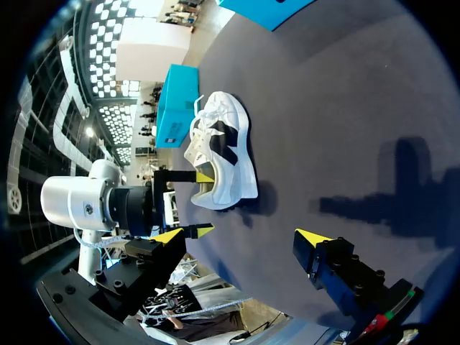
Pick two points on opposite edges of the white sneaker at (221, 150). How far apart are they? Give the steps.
Physical size ≈ 13.7 cm
Endpoints: (184, 155), (246, 147)
Size in the image = √((246 − 184)² + (155 − 147)²) = 63 px
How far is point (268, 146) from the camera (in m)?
0.276
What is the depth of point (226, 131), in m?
0.295
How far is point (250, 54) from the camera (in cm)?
29.0
